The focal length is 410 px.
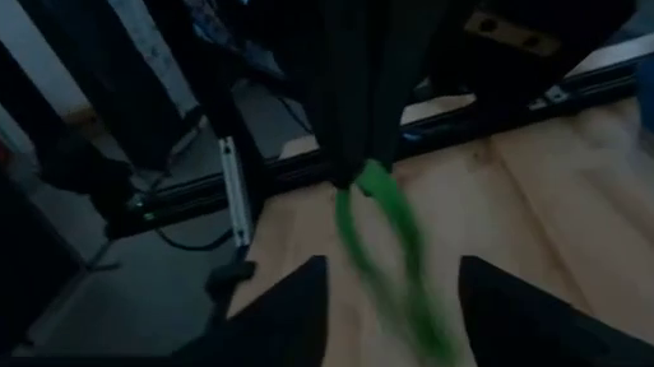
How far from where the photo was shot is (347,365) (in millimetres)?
336

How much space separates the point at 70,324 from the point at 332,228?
1.999 meters

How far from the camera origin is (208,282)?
501mm

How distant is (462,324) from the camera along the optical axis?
0.327m

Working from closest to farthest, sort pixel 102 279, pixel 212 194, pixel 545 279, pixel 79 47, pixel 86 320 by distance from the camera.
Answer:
pixel 545 279 → pixel 212 194 → pixel 86 320 → pixel 102 279 → pixel 79 47

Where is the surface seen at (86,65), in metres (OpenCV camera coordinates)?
(-1.708, -0.837, 3.108)

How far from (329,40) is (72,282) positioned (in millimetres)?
2666

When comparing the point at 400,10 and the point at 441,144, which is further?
the point at 441,144

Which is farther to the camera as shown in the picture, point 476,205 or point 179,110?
point 179,110

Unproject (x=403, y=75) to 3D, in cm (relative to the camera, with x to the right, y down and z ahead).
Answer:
(2.1, -2.9, 11.2)

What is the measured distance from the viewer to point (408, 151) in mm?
582

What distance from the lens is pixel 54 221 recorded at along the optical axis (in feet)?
8.102

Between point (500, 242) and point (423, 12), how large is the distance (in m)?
0.319

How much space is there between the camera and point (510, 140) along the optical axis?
0.527 m

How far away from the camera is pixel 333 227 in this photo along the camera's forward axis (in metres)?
0.510

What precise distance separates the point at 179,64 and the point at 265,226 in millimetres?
229

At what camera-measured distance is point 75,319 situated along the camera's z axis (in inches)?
79.31
